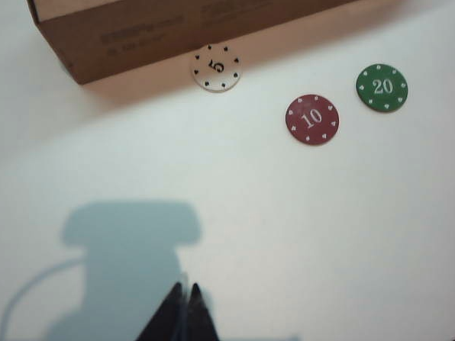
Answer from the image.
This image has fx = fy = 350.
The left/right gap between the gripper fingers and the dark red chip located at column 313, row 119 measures 0.077 metres to the right.
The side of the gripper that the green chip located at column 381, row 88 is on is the right.
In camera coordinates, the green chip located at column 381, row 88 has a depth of 0.264 metres.
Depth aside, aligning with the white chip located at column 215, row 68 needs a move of 0.005 metres to the right and 0.013 metres up.
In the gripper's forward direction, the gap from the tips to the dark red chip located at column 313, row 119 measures 0.174 metres.
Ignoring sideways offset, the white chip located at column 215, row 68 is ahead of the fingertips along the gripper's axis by 0.196 metres.
